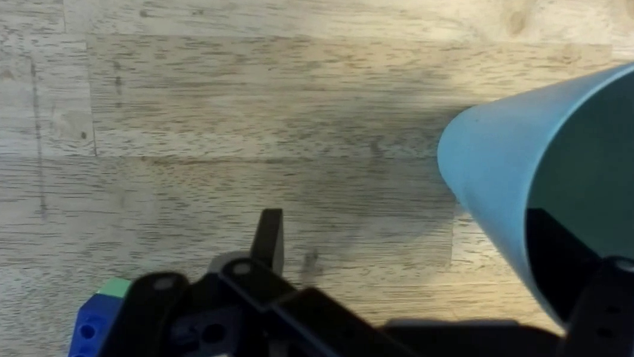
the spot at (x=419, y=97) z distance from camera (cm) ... 23.9
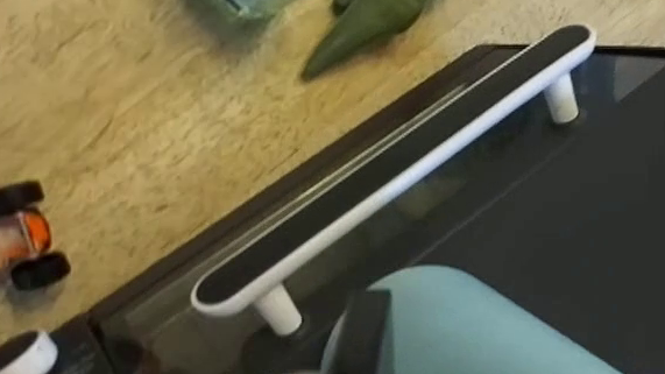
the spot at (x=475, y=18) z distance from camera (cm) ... 57.3
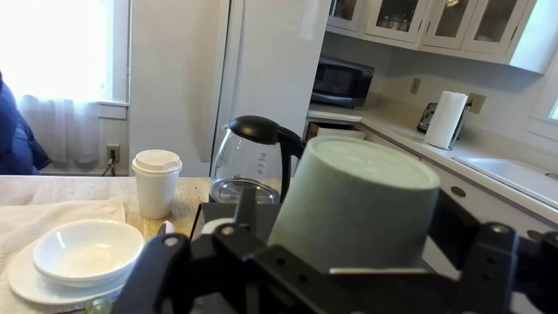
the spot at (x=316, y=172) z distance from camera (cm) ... 12.4
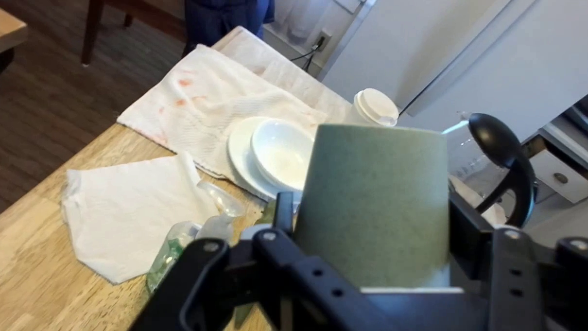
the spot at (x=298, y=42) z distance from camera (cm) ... 245.6
